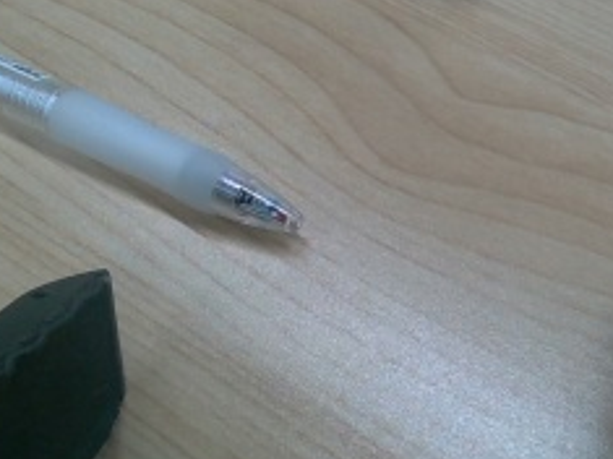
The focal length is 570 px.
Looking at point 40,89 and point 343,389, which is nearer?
point 343,389

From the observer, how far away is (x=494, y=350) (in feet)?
0.316

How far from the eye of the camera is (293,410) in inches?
3.69

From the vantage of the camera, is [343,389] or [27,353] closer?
[27,353]

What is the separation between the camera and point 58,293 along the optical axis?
0.255ft

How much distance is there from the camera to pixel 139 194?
4.62 inches

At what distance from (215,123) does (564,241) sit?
76mm

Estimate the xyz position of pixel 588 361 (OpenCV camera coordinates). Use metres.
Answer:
(0.049, 0.023, 0.094)

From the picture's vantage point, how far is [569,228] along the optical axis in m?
0.107

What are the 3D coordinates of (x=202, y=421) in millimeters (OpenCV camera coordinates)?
(-17, 32, 94)

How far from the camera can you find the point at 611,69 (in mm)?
126

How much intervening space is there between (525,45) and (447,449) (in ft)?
0.308

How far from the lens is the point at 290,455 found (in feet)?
0.296

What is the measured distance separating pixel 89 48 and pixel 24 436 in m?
0.101

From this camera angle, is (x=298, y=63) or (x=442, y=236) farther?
(x=298, y=63)

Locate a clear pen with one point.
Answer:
[74,123]

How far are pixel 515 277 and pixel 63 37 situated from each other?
0.117m

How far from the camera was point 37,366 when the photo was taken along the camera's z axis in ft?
0.221
